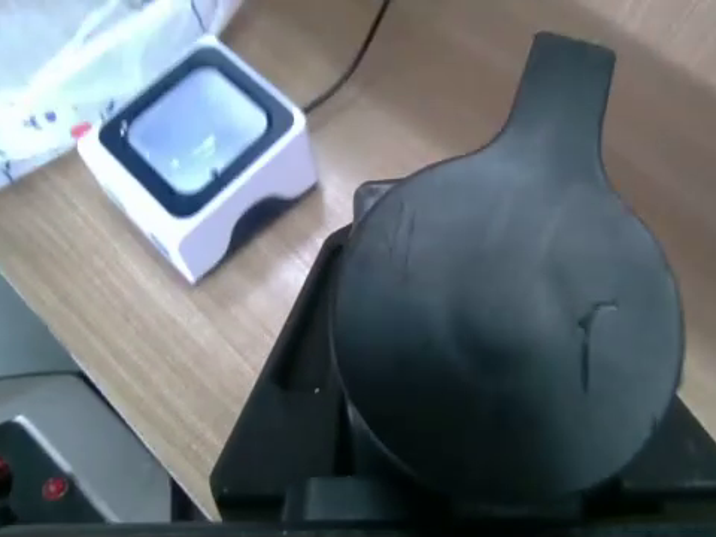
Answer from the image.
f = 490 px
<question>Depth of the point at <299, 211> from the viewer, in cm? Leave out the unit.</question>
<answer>33.4</answer>
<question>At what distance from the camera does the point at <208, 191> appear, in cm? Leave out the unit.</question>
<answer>27.9</answer>
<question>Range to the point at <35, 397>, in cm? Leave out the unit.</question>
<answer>80.7</answer>
